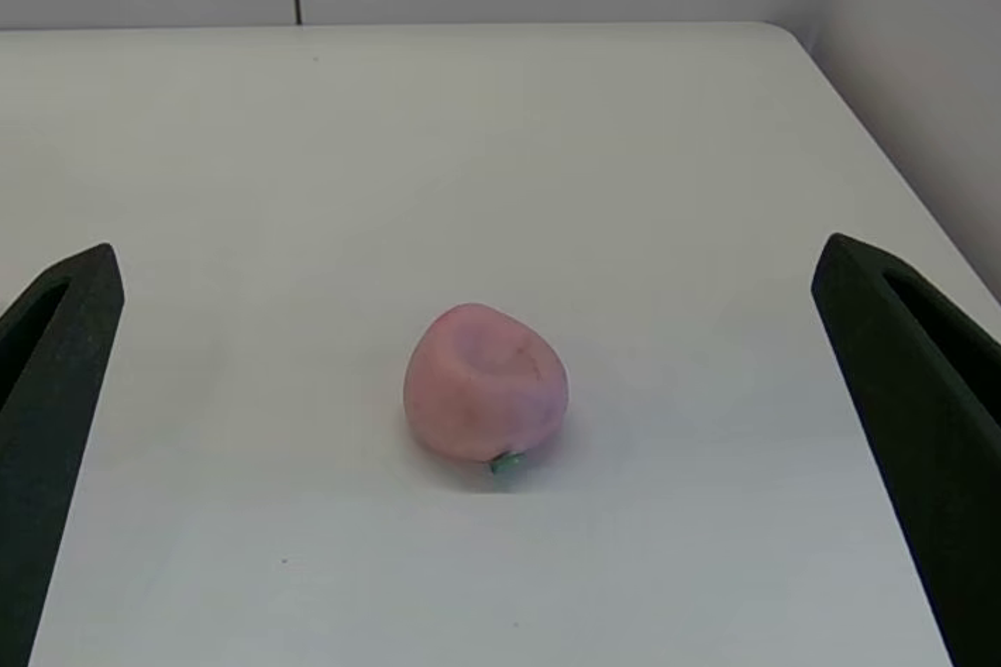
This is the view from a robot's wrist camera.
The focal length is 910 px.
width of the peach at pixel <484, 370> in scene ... 5.8 centimeters
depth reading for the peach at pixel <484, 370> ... 31.9 centimeters
